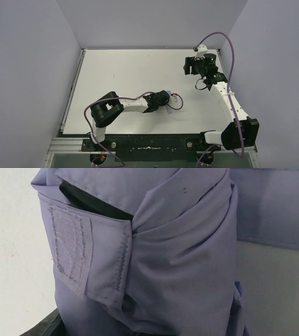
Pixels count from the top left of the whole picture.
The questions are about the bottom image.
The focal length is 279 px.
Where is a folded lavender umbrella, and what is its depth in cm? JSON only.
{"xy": [141, 240], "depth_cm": 10.0}
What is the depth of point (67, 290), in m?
0.12
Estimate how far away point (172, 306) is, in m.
0.10
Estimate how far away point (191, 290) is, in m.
0.11
